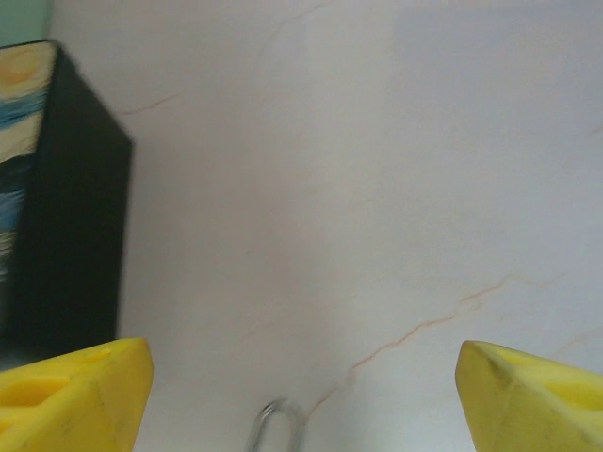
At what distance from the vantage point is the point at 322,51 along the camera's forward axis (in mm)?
298

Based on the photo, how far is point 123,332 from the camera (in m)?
0.218

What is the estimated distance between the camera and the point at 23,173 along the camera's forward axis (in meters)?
0.165

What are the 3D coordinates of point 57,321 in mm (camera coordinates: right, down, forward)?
(-109, 43, 165)

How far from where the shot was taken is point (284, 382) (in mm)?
198

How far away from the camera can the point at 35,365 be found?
76 mm

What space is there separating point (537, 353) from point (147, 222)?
244mm

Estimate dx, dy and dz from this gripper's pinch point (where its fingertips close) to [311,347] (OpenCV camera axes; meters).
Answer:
(0.005, 0.033, 0.111)

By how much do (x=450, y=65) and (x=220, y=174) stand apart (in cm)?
19.2

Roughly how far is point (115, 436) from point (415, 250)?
18.2cm

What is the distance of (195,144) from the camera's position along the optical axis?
0.272m

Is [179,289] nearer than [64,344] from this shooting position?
No

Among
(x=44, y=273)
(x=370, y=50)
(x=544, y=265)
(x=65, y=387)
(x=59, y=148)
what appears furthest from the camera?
(x=370, y=50)

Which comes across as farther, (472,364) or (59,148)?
(59,148)

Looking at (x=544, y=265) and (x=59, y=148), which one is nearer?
(x=59, y=148)

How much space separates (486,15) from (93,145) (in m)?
0.310

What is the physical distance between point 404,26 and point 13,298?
31.6cm

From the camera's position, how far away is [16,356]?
5.54 inches

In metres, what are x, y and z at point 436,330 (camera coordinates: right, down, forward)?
(0.075, 0.057, 0.201)

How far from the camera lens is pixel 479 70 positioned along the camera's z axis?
27.4cm

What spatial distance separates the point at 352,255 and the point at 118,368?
0.162 m

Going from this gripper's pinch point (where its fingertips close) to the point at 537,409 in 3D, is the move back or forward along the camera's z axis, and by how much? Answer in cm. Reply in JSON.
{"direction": "back", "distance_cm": 3.0}

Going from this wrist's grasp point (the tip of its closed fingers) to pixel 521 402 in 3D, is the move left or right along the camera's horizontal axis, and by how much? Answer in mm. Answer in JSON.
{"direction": "right", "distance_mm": 40}

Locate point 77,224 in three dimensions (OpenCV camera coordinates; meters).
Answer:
(-0.116, -0.001, 0.192)

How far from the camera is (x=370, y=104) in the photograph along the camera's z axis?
10.63 inches

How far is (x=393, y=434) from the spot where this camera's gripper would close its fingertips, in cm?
12.3

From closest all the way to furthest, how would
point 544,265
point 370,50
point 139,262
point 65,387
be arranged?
point 65,387, point 544,265, point 139,262, point 370,50
